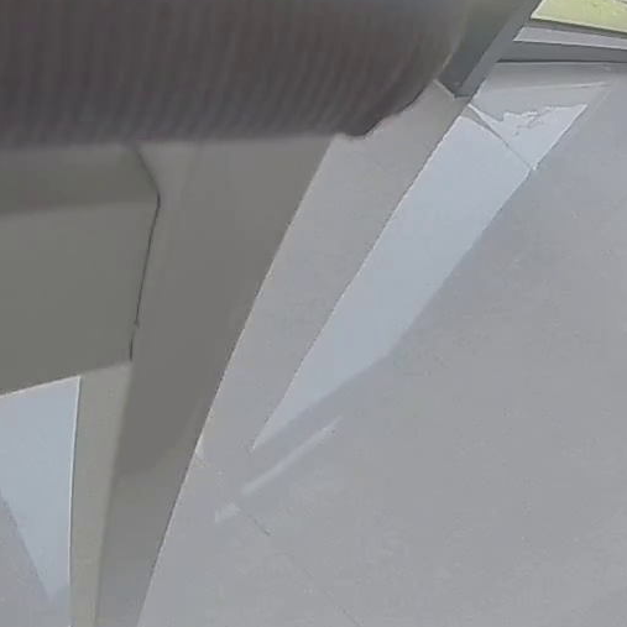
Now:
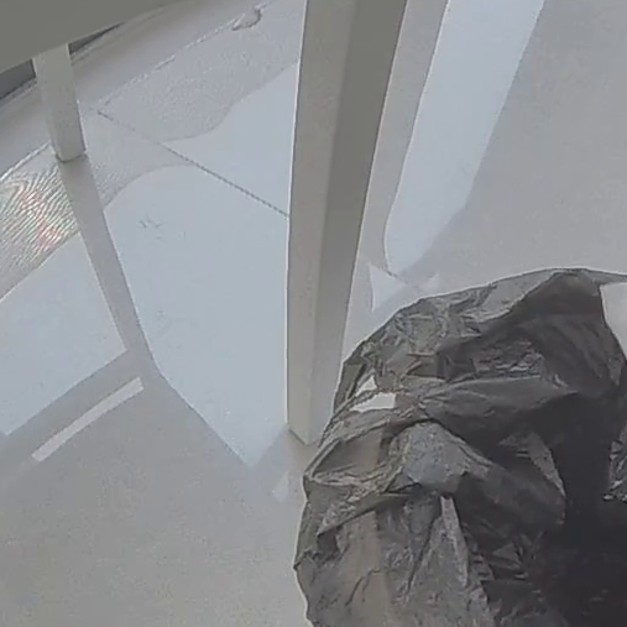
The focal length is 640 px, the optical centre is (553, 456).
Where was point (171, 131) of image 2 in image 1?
hidden
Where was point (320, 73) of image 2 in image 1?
[91, 428]
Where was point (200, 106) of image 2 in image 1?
hidden
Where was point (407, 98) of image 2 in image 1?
[326, 286]
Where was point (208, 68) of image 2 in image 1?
hidden
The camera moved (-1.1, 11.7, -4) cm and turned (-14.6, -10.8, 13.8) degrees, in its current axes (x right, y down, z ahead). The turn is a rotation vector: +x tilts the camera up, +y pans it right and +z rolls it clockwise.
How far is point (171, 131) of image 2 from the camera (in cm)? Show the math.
Match in image 1: hidden, so can't triangulate
Depth by eye ≈ 52.9 cm
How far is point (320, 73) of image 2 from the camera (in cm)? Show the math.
Match in image 1: (91, 428)
Lens distortion: too large to triangulate
Depth by eye ≈ 20.1 cm
